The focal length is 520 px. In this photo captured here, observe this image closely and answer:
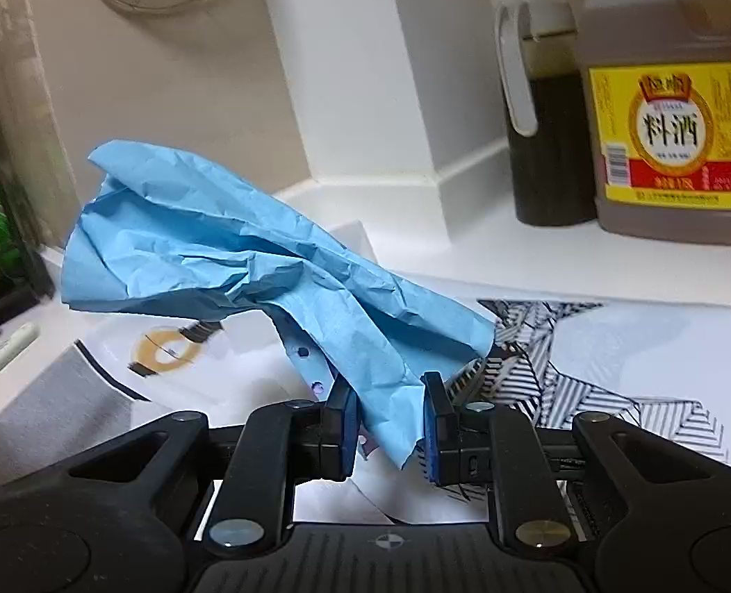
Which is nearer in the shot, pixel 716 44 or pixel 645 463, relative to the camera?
pixel 645 463

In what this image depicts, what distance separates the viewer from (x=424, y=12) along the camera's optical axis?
36.6 centimetres

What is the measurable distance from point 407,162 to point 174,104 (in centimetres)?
20.0

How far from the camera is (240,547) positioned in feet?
0.186

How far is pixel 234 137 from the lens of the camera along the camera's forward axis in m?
0.433

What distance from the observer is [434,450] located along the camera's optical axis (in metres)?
0.098

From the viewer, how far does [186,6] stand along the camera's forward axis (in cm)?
37.3

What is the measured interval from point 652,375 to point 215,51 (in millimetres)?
409

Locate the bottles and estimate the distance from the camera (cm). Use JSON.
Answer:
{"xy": [674, 129], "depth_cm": 27.9}

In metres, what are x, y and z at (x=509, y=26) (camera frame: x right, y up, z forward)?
(0.103, 0.193, 0.329)

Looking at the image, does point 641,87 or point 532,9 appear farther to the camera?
point 532,9

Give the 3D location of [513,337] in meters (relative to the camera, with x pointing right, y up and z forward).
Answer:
(0.069, -0.020, 0.238)

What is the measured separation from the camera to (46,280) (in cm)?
57.2

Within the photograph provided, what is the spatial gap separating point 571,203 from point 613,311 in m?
0.177

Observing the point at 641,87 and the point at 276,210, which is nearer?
the point at 276,210

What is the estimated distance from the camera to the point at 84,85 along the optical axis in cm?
33.2

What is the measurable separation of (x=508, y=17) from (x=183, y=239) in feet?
1.016

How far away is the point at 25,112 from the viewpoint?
1.238 feet
